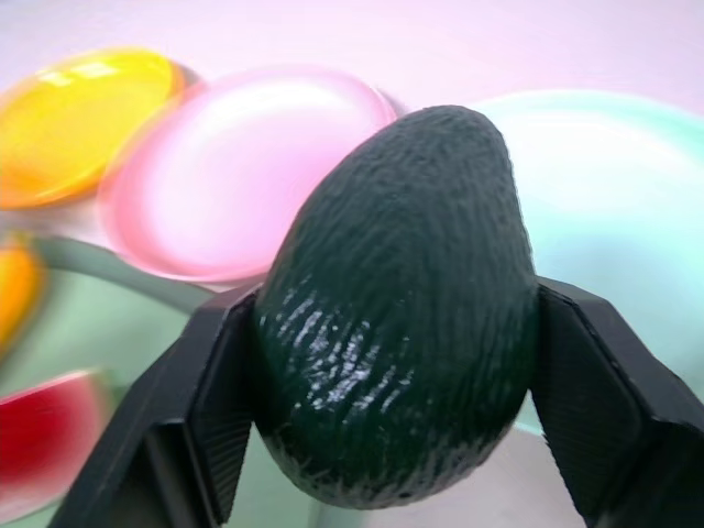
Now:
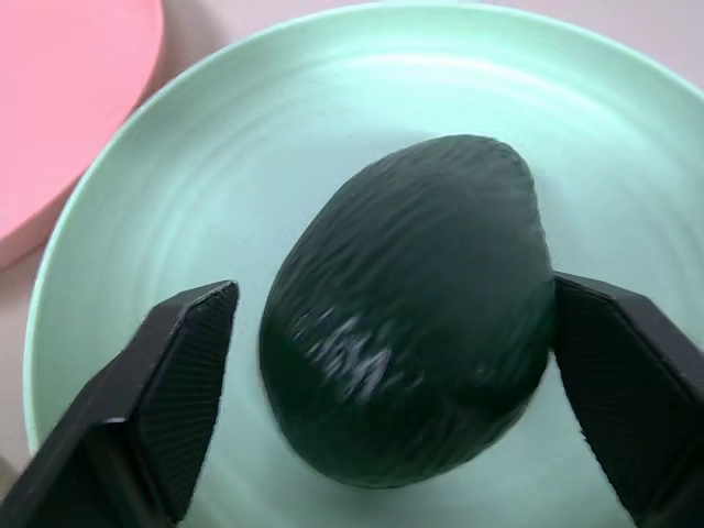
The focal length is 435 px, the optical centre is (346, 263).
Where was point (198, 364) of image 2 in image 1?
on the gripper
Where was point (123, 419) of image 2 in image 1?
on the gripper
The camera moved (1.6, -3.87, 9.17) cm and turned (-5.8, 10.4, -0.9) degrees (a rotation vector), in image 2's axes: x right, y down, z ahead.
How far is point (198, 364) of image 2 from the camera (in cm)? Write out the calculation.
Same point in image 1: it moves with the camera, so can't triangulate
Estimated depth ≈ 7.7 cm
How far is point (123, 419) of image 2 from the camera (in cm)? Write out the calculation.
Same point in image 1: it moves with the camera, so can't triangulate
Estimated depth ≈ 5.7 cm
